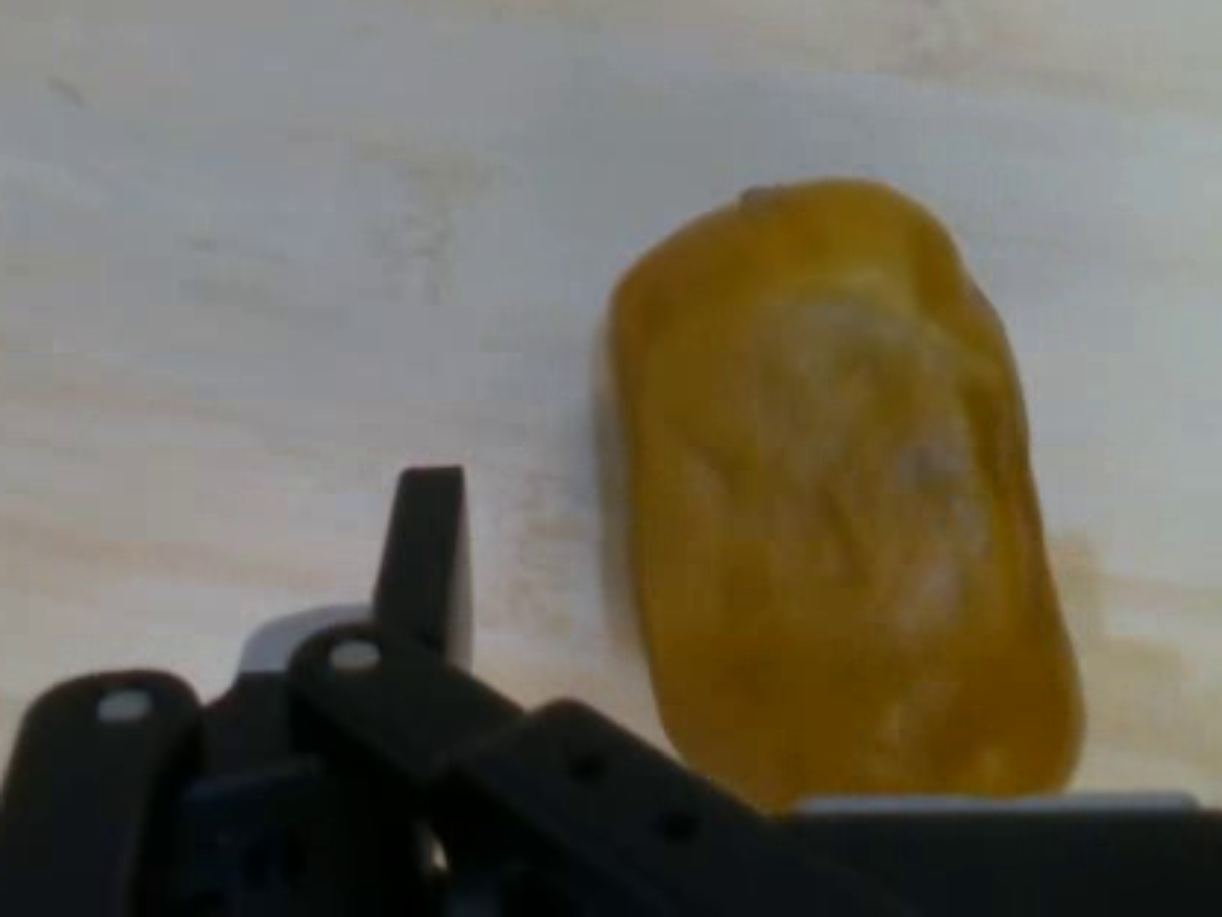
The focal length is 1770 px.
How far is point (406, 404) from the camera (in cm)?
27.7
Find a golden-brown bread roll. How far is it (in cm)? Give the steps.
Pixel: (844, 495)
Edges: (628, 544), (1029, 467)
Apparent span = √((1029 − 628)² + (544 − 467)²) = 408 px
Physical span ≈ 5.1 cm
Depth = focal length × physical span ÷ apparent span = 1770 × 5.1 ÷ 408 = 22.1 cm
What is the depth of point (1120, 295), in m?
0.266
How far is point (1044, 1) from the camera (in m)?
0.276
